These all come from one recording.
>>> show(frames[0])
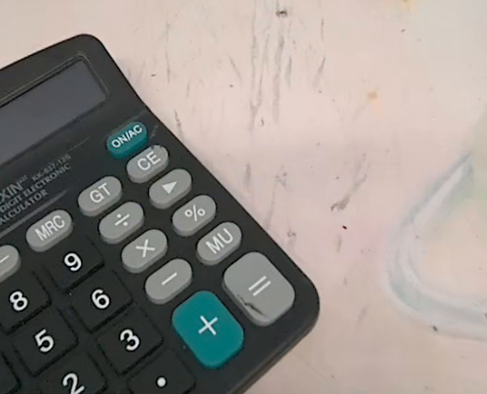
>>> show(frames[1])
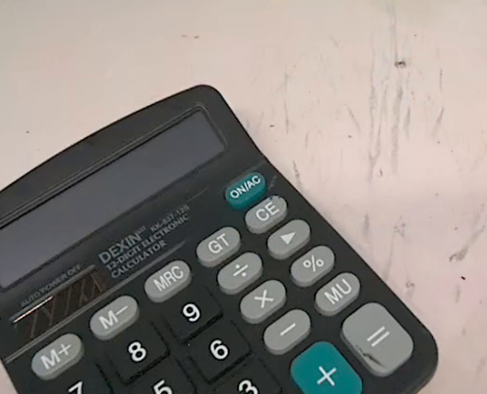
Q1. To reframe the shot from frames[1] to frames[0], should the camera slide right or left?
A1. right

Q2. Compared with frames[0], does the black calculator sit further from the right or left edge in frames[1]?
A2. left

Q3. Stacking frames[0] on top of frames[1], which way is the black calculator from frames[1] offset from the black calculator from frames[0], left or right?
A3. right

